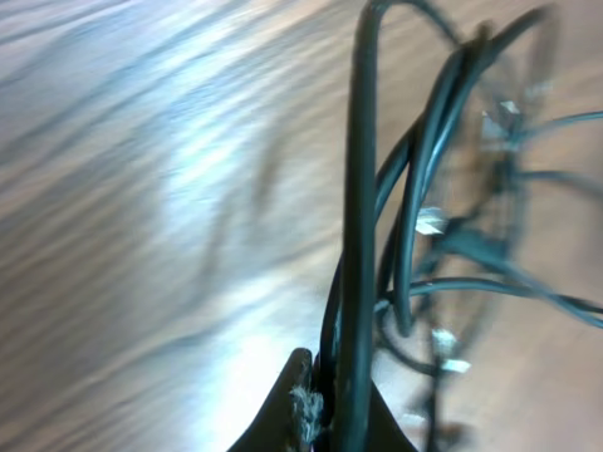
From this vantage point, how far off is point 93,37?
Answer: 15.6 cm
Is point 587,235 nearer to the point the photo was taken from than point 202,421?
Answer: no
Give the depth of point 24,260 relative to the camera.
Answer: 15.9 cm
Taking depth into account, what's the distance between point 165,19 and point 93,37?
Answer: 2.7 cm
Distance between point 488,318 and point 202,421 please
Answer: 17.9 cm
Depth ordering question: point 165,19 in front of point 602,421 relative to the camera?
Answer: yes
